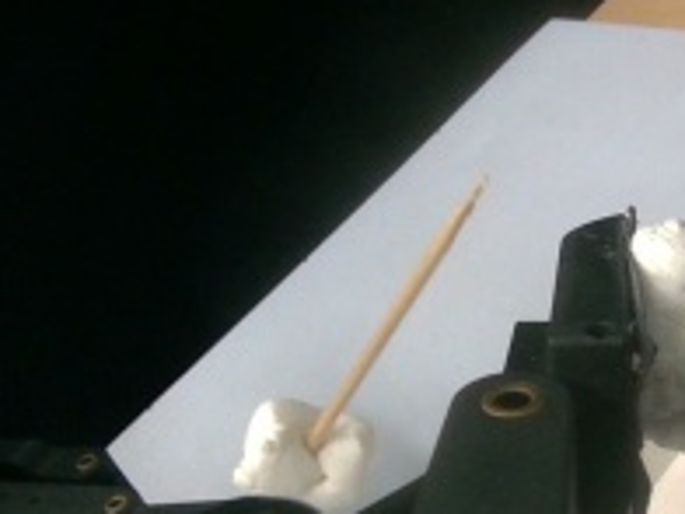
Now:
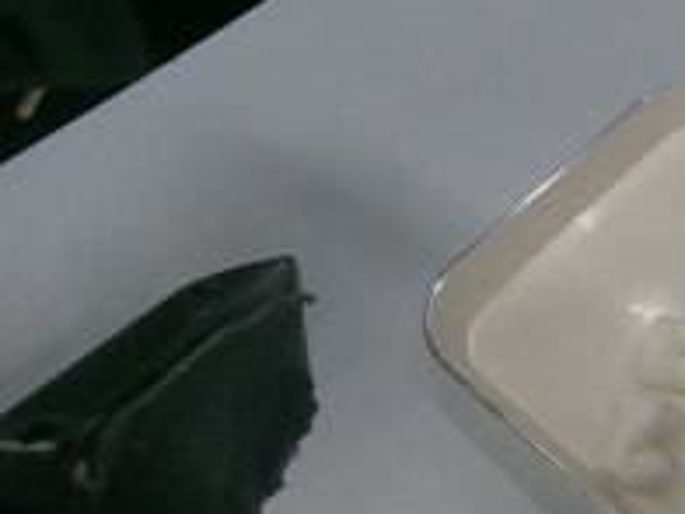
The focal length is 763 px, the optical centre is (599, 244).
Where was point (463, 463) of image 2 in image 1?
out of view
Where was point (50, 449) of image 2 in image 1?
on the gripper
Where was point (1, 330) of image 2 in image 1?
out of view
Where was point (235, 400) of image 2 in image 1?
on the gripper
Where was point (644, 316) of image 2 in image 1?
out of view
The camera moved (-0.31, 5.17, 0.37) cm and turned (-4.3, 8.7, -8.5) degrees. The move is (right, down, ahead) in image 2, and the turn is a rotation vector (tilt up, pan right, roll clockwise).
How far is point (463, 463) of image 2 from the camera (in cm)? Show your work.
In image 1: out of view, so can't triangulate
Estimated depth ~ 22.6 cm
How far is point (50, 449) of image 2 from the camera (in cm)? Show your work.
In image 1: it moves with the camera, so can't triangulate
Estimated depth ~ 5.3 cm
